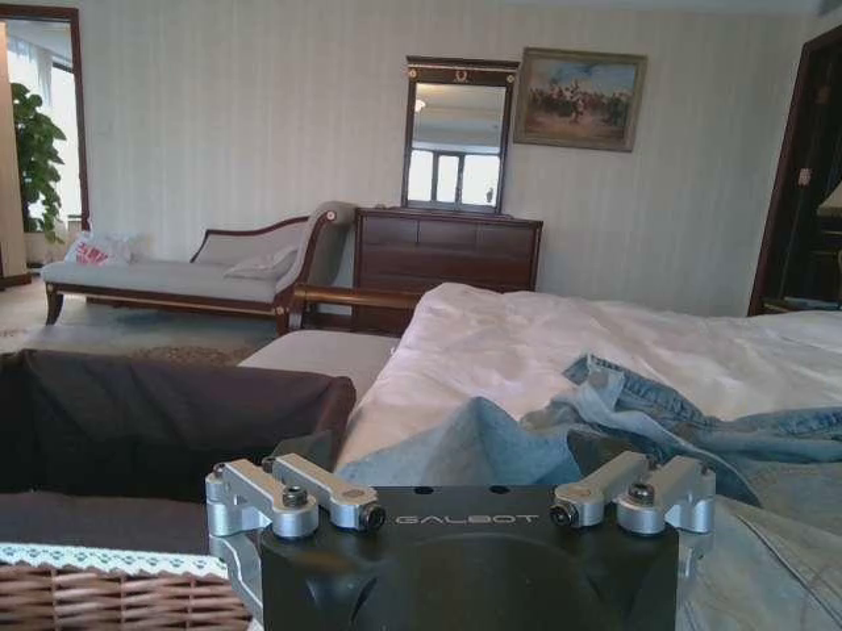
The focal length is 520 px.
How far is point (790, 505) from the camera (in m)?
0.493
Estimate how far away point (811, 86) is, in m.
3.195
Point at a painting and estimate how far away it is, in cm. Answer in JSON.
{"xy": [576, 97], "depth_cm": 343.6}
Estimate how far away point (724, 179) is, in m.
3.468
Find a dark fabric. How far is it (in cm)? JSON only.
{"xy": [98, 426], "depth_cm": 63.6}
